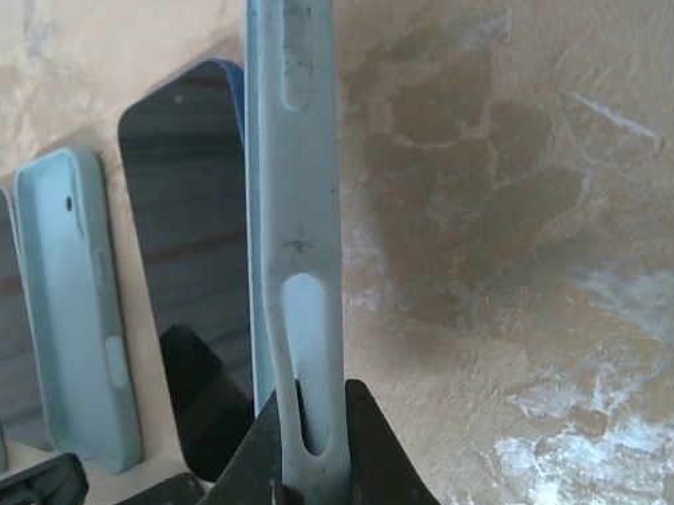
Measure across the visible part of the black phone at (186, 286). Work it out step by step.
Real size: about 14.9 cm
Endpoints: (179, 76), (193, 471)
Apparent size = sqrt((193 - 179)^2 + (471 - 76)^2) = 395 px
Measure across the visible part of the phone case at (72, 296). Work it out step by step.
Real size: about 15.4 cm
Endpoints: (52, 153), (97, 465)
Apparent size = sqrt((97 - 52)^2 + (465 - 153)^2) = 315 px
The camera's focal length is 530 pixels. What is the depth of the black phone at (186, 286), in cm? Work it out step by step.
Depth = focal length * real size / apparent size = 530 * 14.9 / 395 = 20.0 cm
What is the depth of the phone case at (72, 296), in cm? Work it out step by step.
Depth = focal length * real size / apparent size = 530 * 15.4 / 315 = 25.9 cm
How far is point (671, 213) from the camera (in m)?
0.107
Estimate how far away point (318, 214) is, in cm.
6.5
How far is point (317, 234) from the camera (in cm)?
6.4
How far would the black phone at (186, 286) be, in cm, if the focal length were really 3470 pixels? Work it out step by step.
Depth = focal length * real size / apparent size = 3470 * 14.9 / 395 = 130.9 cm
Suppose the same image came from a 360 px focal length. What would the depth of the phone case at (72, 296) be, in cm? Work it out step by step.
Depth = focal length * real size / apparent size = 360 * 15.4 / 315 = 17.6 cm
